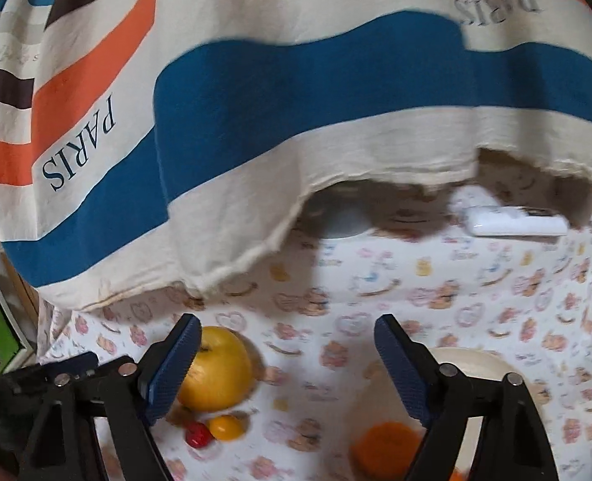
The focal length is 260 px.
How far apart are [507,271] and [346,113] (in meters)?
0.22

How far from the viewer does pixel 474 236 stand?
198 millimetres

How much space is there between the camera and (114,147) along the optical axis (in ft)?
0.53

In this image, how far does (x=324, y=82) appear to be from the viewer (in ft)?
0.48

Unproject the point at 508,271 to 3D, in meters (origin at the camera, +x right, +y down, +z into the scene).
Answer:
(0.223, 0.030, 0.198)

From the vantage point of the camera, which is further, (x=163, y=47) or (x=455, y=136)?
(x=455, y=136)

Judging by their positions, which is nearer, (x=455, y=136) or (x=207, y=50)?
(x=207, y=50)

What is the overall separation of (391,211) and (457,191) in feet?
0.34

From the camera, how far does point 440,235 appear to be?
0.21m

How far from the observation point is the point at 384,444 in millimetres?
131

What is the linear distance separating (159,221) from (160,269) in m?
0.04

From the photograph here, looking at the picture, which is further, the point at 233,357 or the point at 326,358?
the point at 326,358

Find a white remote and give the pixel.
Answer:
(516, 221)

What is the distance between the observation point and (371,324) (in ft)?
0.81

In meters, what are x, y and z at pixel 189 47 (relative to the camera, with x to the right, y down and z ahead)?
(-0.049, -0.093, 0.088)

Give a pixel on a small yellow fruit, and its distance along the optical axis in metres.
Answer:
(227, 427), 0.176 metres

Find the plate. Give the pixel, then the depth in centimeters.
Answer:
[462, 357], 20.7 centimeters

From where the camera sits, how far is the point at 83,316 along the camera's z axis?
296mm

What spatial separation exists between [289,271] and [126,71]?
0.744 ft

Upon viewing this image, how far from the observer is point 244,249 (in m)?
0.12

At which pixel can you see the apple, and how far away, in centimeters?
(217, 376), 19.4 centimeters

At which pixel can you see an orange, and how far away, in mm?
(387, 450), 127 mm
